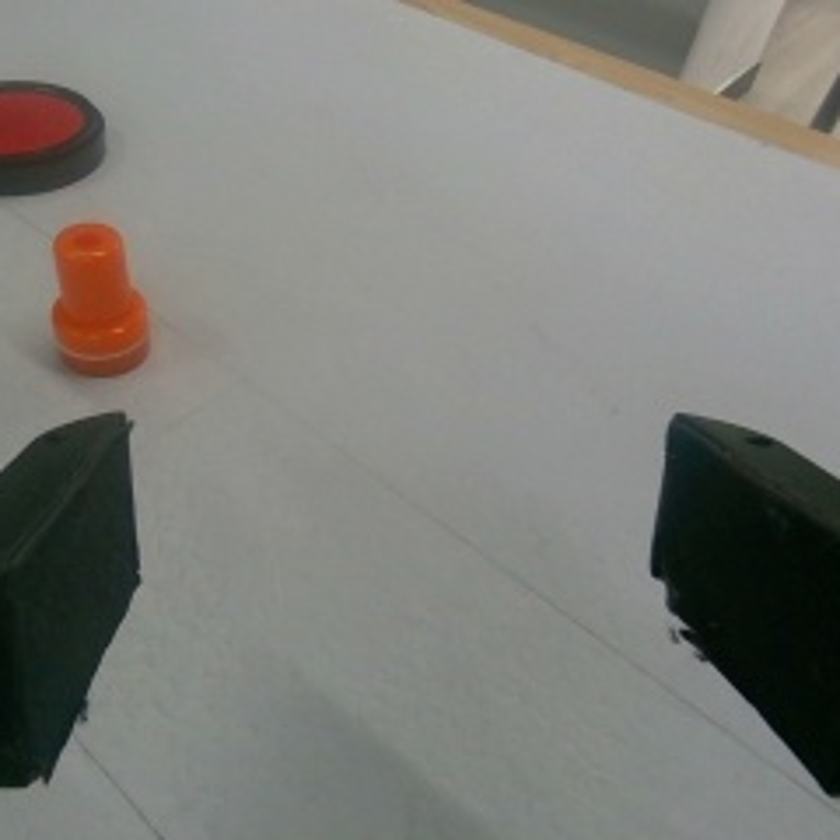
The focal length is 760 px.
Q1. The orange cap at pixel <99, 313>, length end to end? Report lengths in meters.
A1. ~0.041 meters

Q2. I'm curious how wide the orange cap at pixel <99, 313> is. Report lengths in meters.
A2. ~0.023 meters

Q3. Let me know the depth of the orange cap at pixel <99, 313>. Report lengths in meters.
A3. ~0.201 meters

